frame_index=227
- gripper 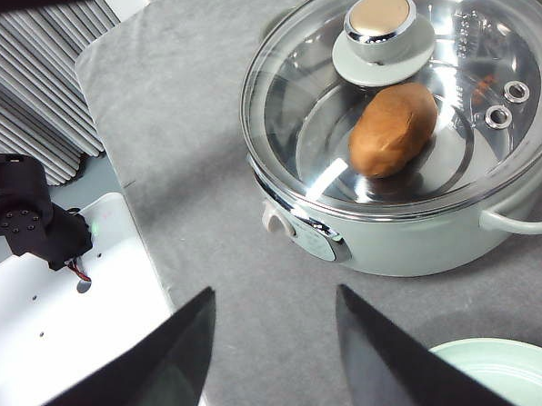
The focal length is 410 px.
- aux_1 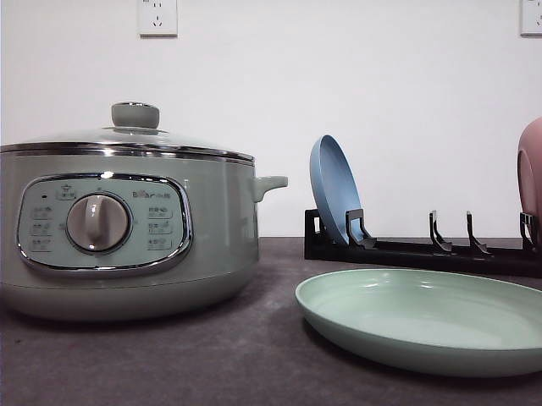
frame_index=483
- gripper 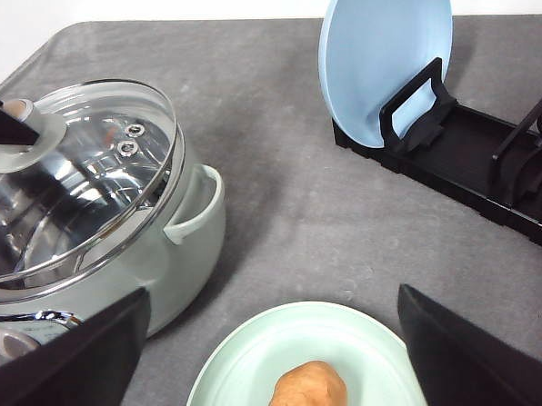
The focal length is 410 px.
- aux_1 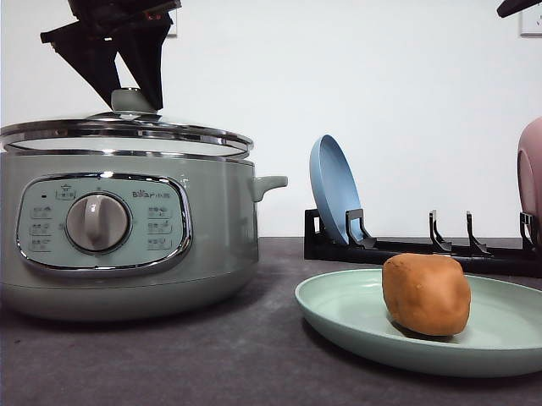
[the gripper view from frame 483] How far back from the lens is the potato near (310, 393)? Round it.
About 12 in.
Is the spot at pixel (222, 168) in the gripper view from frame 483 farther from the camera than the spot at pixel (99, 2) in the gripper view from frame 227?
No.
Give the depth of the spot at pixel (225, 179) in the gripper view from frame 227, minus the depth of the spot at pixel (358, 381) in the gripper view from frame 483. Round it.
6 in.
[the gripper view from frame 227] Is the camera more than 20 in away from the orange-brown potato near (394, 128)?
No.
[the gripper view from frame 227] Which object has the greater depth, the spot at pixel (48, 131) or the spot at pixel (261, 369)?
The spot at pixel (48, 131).
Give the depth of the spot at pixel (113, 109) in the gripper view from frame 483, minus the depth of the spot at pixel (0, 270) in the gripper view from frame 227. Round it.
-4 in.
